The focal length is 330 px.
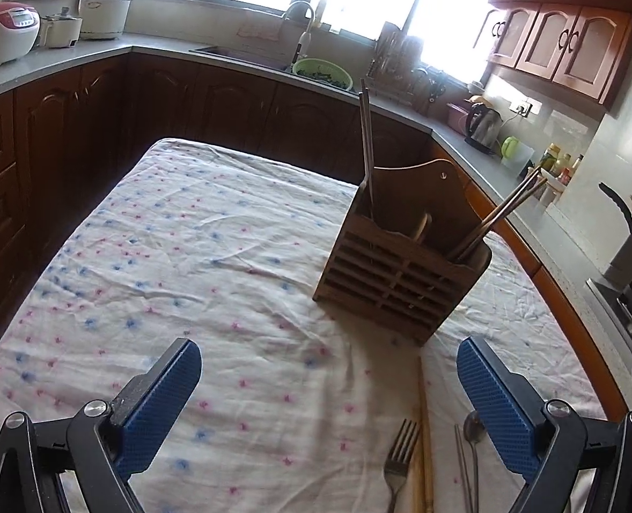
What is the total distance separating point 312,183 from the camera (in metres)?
0.586

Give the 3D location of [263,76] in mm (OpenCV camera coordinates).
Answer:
(-223, -747, 1224)

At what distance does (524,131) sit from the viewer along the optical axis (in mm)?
1431

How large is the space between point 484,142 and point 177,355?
1702 mm

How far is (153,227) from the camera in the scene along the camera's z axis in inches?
14.48

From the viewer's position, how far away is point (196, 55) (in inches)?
44.98

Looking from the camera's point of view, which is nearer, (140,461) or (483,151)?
(140,461)

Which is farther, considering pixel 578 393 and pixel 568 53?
pixel 568 53

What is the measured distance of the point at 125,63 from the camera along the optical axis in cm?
110.4

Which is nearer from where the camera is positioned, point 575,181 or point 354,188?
point 354,188

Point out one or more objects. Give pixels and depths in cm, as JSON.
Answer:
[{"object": "slatted wooden utensil holder", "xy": [398, 266], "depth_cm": 31.8}, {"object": "fork", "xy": [396, 475], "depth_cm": 23.0}, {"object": "wrinkled white cloth", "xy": [213, 271], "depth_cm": 34.9}]

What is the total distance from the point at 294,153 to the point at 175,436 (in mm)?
1383

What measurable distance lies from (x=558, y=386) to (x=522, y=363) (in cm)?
8.0

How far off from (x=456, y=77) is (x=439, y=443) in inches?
87.40

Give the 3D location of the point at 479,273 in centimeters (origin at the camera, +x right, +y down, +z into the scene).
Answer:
(15.9, 1.7, 29.6)

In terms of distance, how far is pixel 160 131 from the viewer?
1.347 m

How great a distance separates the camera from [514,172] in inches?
50.30

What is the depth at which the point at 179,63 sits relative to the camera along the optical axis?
45.51 inches
